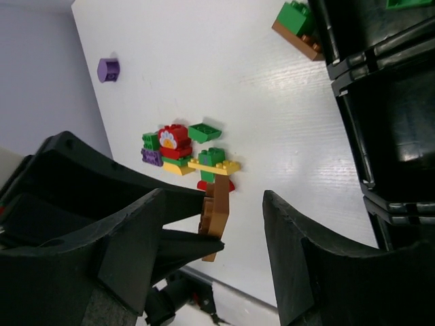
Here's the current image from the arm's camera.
**Question:** What's the z-distance of the orange brick at 218,214 from the camera in m? Roughly is fine. Number only.
**Answer:** 0.16

